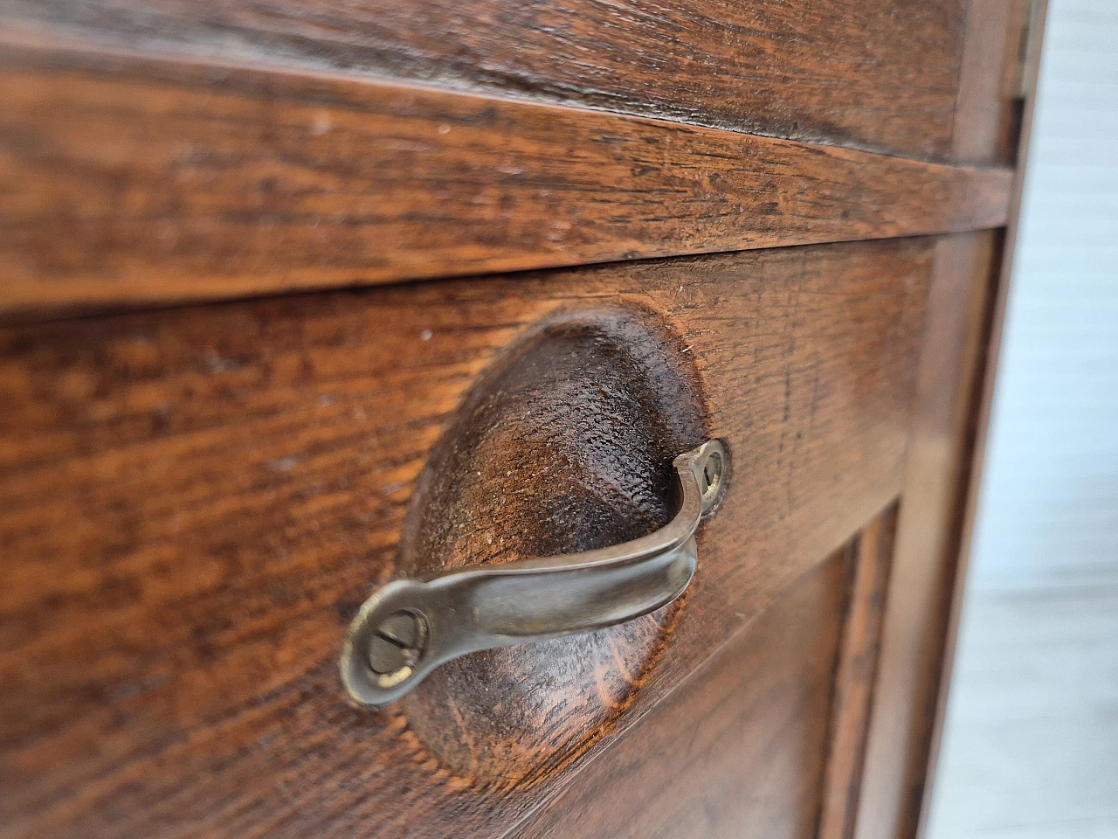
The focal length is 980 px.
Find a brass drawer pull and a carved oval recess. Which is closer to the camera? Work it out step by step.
Brass drawer pull: at (526, 594), depth: about 12.7 cm
Carved oval recess: at (547, 502), depth: about 16.7 cm
Depths: 12.7 < 16.7
Closer to the camera: brass drawer pull
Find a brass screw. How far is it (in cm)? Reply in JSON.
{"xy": [397, 644], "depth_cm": 12.5}
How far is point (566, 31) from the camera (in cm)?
13.1
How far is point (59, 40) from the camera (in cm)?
8.8
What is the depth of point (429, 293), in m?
0.120
